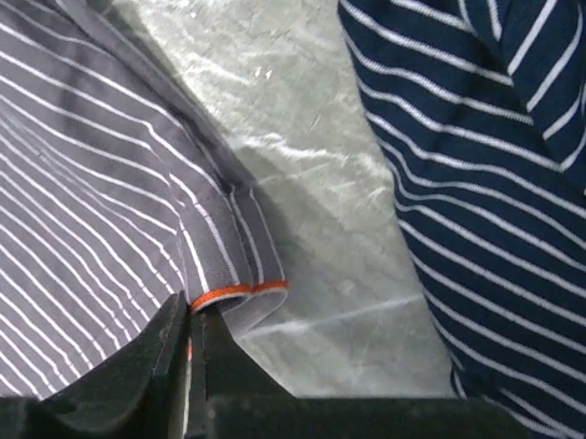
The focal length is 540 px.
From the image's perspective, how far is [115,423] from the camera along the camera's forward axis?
0.187 ft

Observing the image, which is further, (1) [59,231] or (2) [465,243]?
(1) [59,231]

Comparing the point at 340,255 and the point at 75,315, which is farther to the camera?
the point at 75,315

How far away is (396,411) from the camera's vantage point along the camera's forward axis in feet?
0.110

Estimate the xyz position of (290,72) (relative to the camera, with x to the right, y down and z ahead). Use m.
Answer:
(-0.001, -0.037, 0.141)

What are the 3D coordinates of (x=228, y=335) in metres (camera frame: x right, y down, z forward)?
(-0.013, 0.024, 0.110)

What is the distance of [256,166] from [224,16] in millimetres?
40

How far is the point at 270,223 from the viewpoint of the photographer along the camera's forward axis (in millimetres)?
157

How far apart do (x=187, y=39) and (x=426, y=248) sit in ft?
0.272

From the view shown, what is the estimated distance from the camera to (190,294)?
0.137 meters

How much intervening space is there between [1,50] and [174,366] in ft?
0.359

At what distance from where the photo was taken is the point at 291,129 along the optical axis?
146 millimetres

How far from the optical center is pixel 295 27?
13.7 cm

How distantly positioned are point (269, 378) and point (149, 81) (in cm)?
9.7

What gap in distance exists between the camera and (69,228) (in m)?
0.173

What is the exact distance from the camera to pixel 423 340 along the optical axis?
158mm

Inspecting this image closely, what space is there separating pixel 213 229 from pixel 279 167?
2.5 centimetres

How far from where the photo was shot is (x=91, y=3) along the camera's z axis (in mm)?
148

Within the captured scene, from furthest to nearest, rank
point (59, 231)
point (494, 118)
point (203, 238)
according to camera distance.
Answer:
1. point (59, 231)
2. point (203, 238)
3. point (494, 118)

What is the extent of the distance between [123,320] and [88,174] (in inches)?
2.08

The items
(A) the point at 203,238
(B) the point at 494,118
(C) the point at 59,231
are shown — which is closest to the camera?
(B) the point at 494,118

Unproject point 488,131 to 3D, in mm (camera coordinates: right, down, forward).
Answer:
(40, -18, 120)

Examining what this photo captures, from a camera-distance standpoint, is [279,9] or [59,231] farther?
[59,231]
